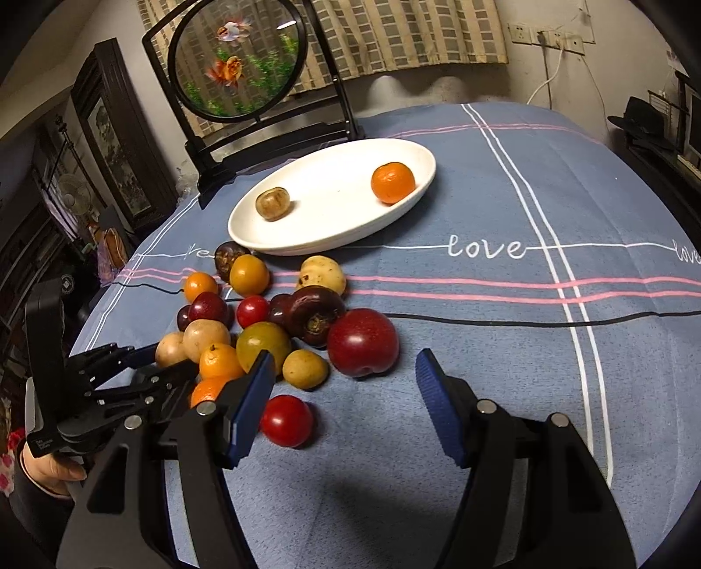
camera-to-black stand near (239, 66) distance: 13.4 inches.
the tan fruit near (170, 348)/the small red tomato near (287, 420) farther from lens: The tan fruit.
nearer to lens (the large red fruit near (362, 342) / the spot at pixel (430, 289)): The large red fruit near (362, 342).
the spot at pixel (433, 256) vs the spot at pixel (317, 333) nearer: The spot at pixel (317, 333).
